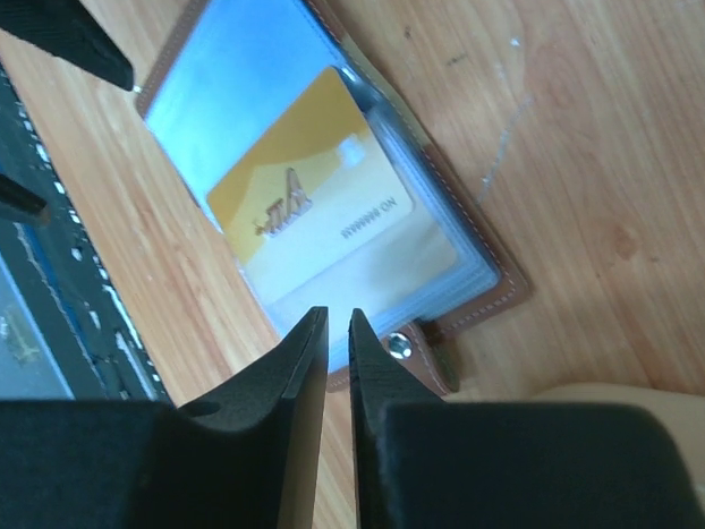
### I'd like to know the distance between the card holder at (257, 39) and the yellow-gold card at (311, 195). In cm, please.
I'd say 5.5 cm.

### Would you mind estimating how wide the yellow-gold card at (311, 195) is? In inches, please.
2.1 in, roughly.

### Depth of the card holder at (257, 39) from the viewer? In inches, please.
It's about 6.4 in away.

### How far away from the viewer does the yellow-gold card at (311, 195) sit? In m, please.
The depth is 0.171 m.

